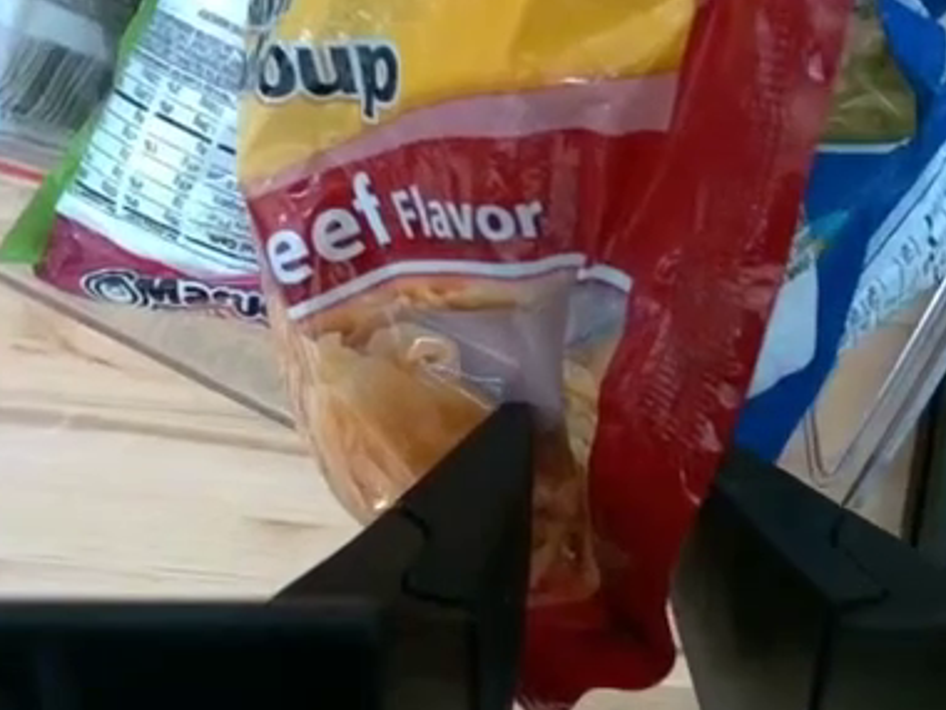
Query: Viewing the camera frame correctly, on which side of the gripper is the noodle packet at (130,232), right or left?
Result: Left.
Query: As a shutter curtain closes across the frame starting from the right, which is hidden last, the noodle packet at (130,232) or the snack packet at (546,38)?
Result: The noodle packet.
Query: If the items were numbered upward starting from the bottom of the picture, which of the noodle packet at (130,232) or the snack packet at (546,38) gets the larger number?
Result: The snack packet.
Query: To focus on the snack packet at (546,38) instead of the noodle packet at (130,232), should a photographer set the lens nearer or farther?
Result: Nearer.
